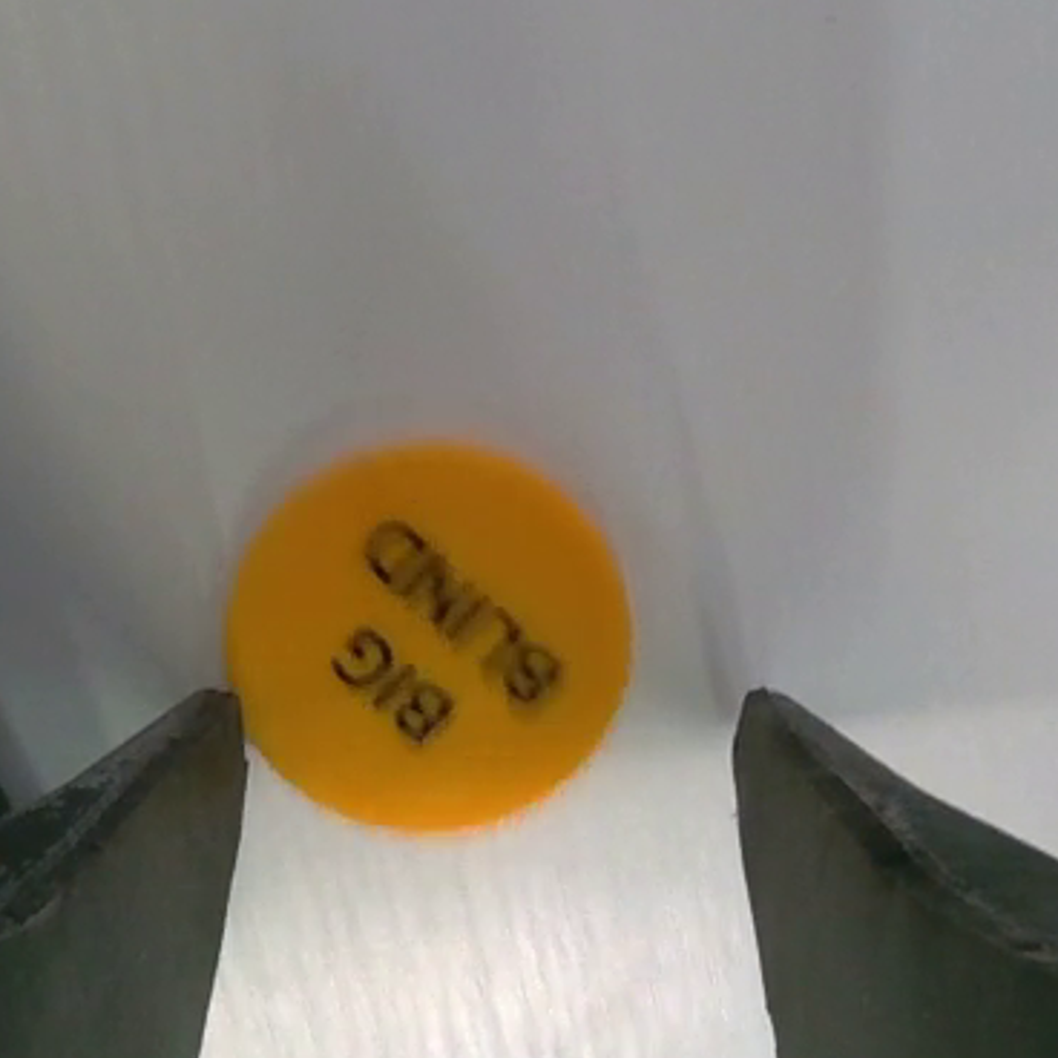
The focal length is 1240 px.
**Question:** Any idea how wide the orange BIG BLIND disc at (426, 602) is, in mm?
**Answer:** Around 47 millimeters across.

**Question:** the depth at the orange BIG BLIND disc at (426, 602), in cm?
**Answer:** 14 centimeters from the camera.

